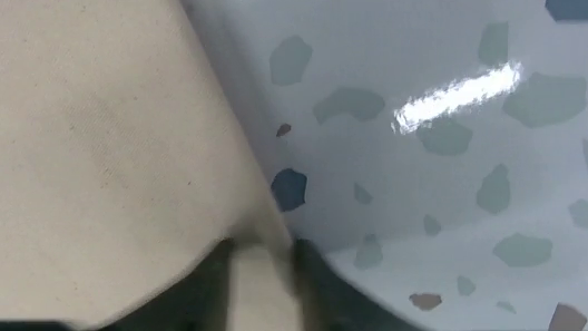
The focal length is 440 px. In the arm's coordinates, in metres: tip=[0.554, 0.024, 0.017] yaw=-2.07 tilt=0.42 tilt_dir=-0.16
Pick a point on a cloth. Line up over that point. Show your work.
Cloth: pixel (47, 145)
Spot straight below the gripper: (264, 246)
Offset right in the picture ≈ -0.071 m
Offset up in the picture ≈ 0.033 m
Picture right, in the arm's axes = (cos(yaw), sin(yaw)) = (cos(-2.07), sin(-2.07)) = (-0.479, -0.878)
Picture up, in the arm's axes = (-sin(yaw), cos(yaw)) = (0.878, -0.479)
Move = offset right × picture right + offset up × picture up = -0.071 × (-0.479, -0.878) + 0.033 × (0.878, -0.479) = (0.063, 0.047) m
Target = tip + move = (0.554, 0.024) + (0.063, 0.047) = (0.617, 0.071) m
Length of the move = √(0.063² + 0.047²) = 0.079 m
Lined up before the move (within 0.02 m)? 0.079 ≥ 0.02, so no
